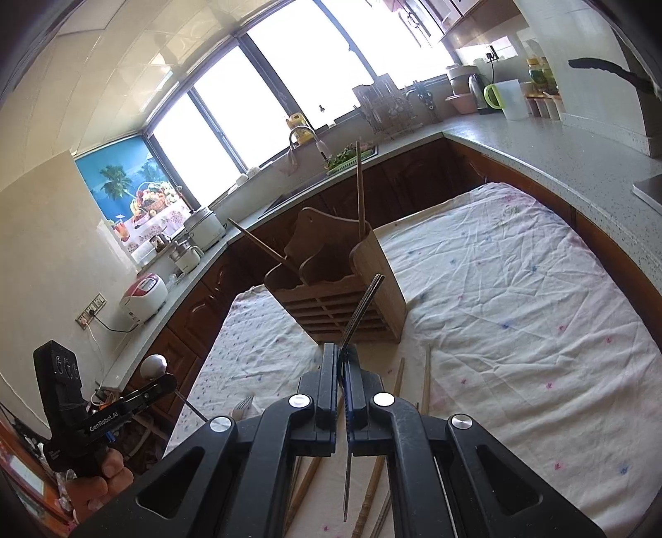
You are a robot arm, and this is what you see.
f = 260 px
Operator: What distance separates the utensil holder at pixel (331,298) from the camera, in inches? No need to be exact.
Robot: Estimated at 12 inches.
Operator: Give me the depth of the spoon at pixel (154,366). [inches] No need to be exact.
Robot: Roughly 8 inches from the viewpoint.
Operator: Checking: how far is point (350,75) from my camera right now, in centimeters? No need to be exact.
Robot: It's 139 centimeters away.
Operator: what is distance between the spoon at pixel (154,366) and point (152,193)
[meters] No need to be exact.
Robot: Roughly 2.31 meters.
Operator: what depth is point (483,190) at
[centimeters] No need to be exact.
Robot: Looks like 46 centimeters.
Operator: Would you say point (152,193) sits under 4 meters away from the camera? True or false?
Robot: True
